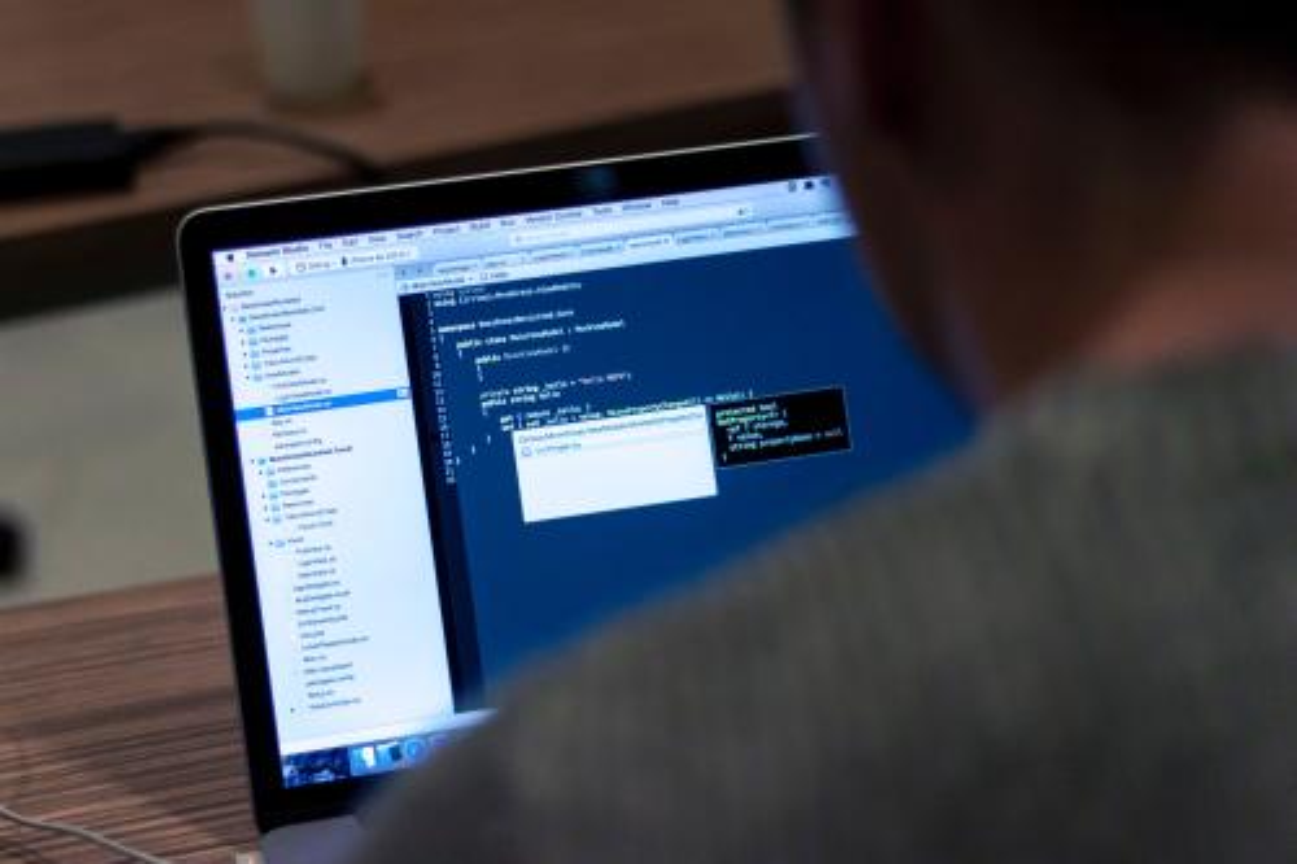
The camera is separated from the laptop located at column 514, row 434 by 1.13 meters.
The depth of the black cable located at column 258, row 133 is 1.62 meters.
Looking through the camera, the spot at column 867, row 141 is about 0.79 meters away.
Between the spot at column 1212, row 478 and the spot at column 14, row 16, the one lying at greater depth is the spot at column 14, row 16.
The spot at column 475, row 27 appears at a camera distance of 1.72 meters.
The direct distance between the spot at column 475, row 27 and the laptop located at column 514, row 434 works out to 0.64 meters.
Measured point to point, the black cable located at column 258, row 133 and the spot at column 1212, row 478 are 0.97 meters apart.
